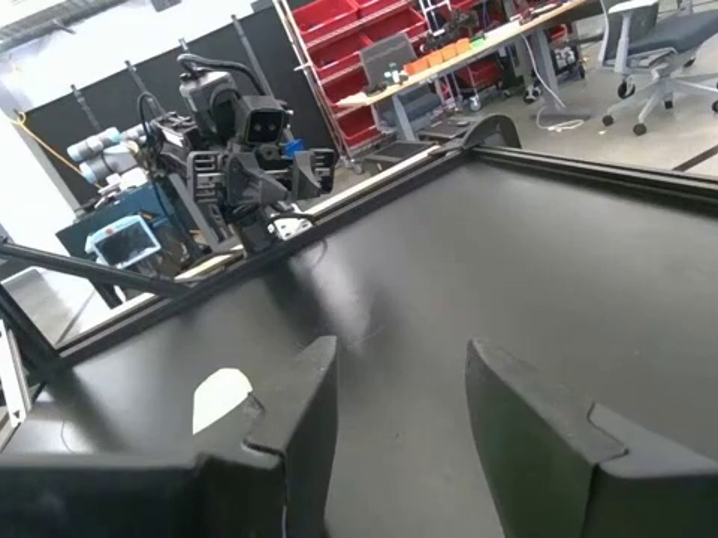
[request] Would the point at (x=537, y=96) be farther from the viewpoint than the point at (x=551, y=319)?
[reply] yes
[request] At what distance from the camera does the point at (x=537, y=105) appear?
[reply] roughly 4.01 m
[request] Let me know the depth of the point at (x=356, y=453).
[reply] roughly 0.33 m
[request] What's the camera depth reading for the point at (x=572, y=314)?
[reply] roughly 0.36 m
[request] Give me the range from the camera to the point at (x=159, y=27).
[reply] roughly 4.10 m
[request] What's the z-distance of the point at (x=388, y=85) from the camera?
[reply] roughly 3.51 m
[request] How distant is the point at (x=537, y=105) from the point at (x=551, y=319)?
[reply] roughly 4.12 m
